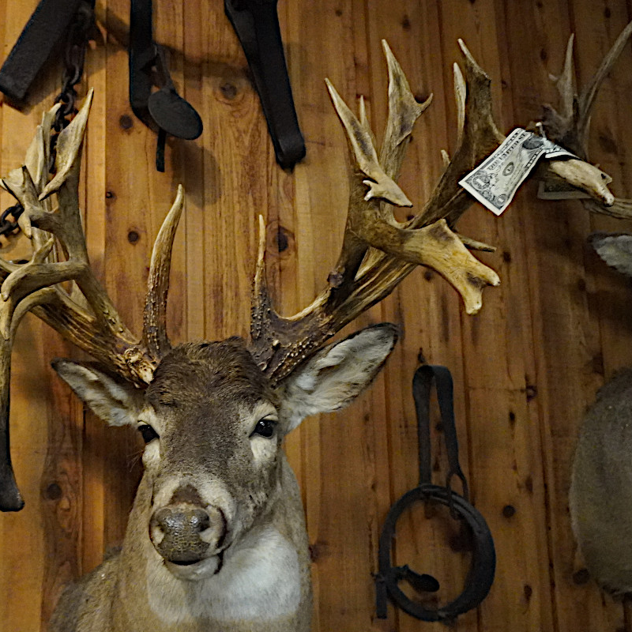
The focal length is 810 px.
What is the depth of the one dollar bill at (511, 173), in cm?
169.6
